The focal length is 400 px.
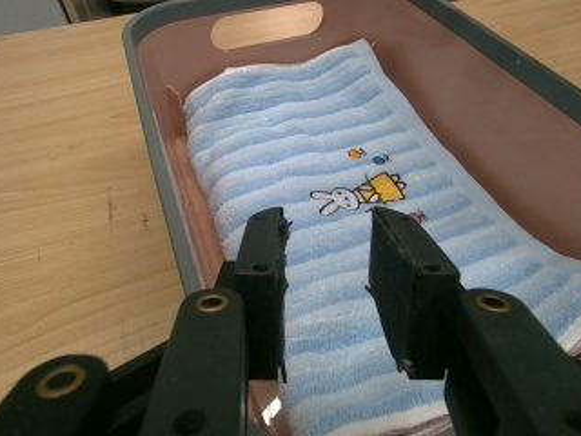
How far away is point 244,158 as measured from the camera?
0.247 meters

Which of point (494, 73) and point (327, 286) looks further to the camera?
point (494, 73)

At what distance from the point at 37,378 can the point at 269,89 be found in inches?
10.08

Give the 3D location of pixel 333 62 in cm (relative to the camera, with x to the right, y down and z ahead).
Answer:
(3.2, -11.7, 29.7)

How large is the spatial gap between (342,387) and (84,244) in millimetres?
174

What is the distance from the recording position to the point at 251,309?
7.7 centimetres

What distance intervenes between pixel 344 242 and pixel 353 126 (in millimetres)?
101

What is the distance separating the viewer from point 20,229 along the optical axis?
0.243m

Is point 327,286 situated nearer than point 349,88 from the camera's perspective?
Yes

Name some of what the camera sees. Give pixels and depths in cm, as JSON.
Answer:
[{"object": "towel", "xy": [302, 137], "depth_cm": 26.4}]

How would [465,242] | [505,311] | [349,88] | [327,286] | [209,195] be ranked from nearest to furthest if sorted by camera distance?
[505,311] < [327,286] < [465,242] < [209,195] < [349,88]

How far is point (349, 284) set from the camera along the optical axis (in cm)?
19.2

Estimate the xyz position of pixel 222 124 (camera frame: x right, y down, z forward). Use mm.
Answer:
(-46, -64, 268)

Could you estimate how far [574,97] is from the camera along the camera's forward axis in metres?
0.184

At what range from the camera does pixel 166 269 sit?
0.225 meters

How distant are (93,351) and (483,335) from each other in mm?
192

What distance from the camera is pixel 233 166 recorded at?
0.243 m

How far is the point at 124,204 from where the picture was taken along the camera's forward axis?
0.256 metres
